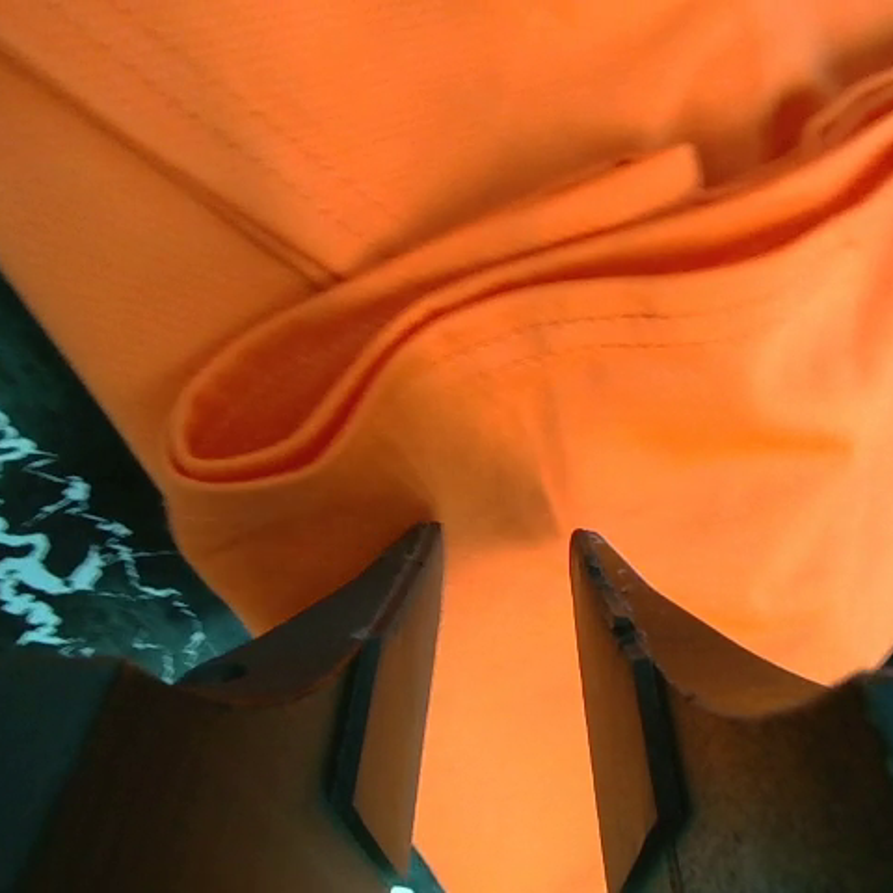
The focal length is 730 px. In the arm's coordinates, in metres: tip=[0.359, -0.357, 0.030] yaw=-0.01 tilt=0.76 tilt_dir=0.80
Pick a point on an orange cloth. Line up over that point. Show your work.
Orange cloth: pixel (514, 270)
Where the gripper would land: (502, 545)
Error right in the image ≈ -0.001 m
Error up in the image ≈ 0.056 m
Image right, in the arm's axes = (cos(yaw), sin(yaw)) = (cos(-0.01), sin(-0.01)) = (1.000, -0.010)
Image up, in the arm's axes = (-sin(yaw), cos(yaw)) = (0.010, 1.000)
Move = error right × image right + error up × image up = -0.001 × (1.000, -0.010) + 0.056 × (0.010, 1.000) = (0.000, 0.056) m
New position = tip + move = (0.359, -0.357) + (0.000, 0.056) = (0.359, -0.301) m
Distance to move = √(0.000² + 0.056²) = 0.056 m
Lined up before moving (within 0.02 m)? 0.056 ≥ 0.02, so no
